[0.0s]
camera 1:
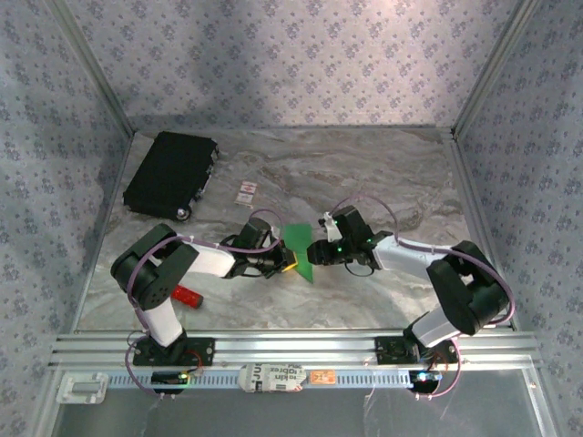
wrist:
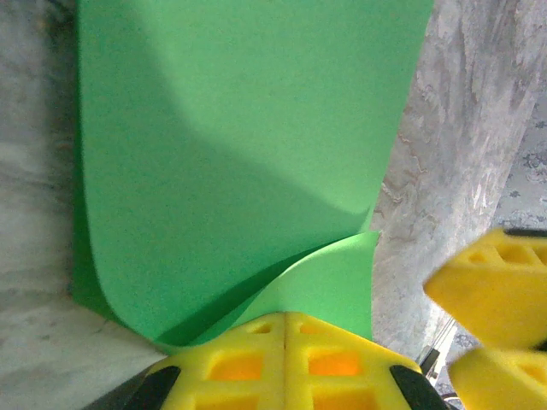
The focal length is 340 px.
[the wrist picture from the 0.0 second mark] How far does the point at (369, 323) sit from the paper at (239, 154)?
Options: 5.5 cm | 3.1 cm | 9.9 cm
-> 9.9 cm
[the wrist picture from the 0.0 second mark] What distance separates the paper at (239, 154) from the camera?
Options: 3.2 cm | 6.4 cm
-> 6.4 cm
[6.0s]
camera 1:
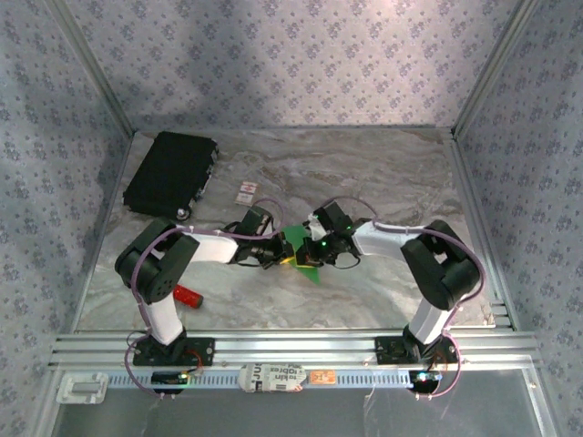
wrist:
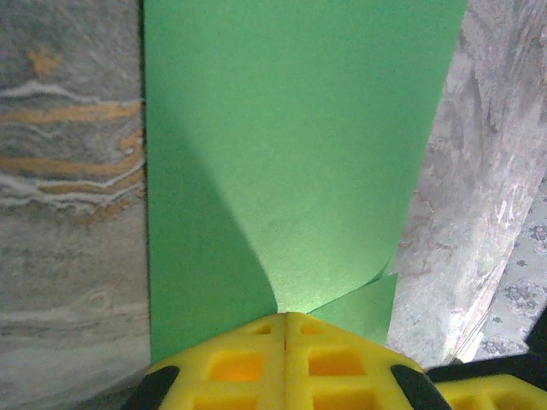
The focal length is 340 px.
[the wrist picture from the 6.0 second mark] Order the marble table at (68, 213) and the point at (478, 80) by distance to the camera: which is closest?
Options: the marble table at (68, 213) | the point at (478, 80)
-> the marble table at (68, 213)
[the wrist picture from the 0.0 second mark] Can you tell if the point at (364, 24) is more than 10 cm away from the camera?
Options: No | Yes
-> No
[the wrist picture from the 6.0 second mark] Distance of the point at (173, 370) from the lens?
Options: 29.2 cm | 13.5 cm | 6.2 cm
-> 6.2 cm
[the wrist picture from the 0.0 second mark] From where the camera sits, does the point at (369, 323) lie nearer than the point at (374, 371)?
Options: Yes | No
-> No
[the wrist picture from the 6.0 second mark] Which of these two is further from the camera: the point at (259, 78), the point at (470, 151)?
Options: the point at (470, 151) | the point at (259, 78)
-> the point at (470, 151)
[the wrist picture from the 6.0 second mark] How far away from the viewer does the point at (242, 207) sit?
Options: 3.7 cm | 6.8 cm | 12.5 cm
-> 6.8 cm
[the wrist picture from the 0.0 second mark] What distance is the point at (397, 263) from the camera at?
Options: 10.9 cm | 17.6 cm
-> 17.6 cm
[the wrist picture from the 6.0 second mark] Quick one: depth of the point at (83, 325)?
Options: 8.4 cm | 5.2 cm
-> 5.2 cm
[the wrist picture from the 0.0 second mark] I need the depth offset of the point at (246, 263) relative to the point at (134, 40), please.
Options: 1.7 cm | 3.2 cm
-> 3.2 cm
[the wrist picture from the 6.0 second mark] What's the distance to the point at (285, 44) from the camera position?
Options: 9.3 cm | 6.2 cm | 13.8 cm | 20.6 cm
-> 6.2 cm
